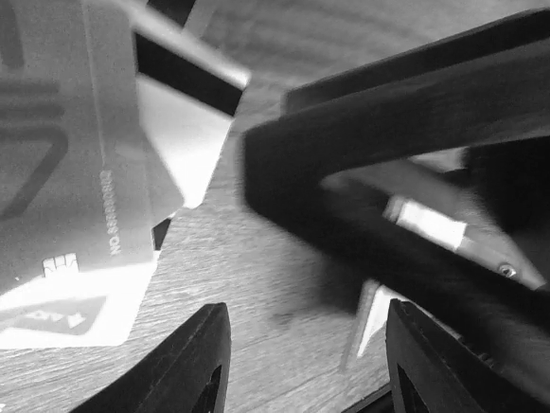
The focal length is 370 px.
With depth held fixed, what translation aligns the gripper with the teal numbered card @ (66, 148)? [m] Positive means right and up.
(-0.068, 0.039)

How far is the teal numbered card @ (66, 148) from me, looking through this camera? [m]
0.103

